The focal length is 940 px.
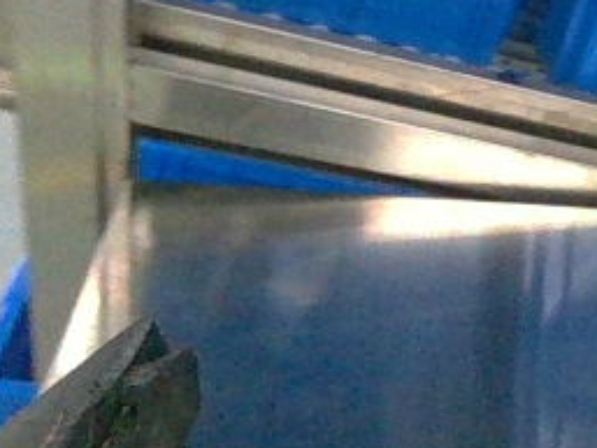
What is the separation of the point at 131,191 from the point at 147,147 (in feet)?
0.175

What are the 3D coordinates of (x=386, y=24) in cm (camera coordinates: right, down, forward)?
(6.7, -15.5, 72.1)

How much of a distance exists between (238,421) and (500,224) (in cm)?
24.2

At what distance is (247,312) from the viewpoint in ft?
1.722

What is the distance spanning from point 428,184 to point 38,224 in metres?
0.257

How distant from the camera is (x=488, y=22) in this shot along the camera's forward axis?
0.721 meters

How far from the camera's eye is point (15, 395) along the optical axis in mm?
872

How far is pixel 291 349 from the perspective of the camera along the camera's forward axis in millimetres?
503

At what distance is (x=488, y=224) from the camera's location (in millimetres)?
614

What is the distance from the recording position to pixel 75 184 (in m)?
0.639

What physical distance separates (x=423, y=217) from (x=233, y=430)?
220 millimetres

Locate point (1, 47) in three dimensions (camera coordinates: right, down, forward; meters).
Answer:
(-0.188, -0.115, 0.646)

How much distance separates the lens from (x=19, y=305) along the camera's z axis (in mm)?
963

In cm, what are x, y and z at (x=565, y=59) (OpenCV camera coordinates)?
(20.2, -12.6, 69.0)

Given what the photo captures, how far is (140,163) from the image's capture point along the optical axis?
2.182 feet

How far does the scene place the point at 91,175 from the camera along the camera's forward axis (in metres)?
0.634
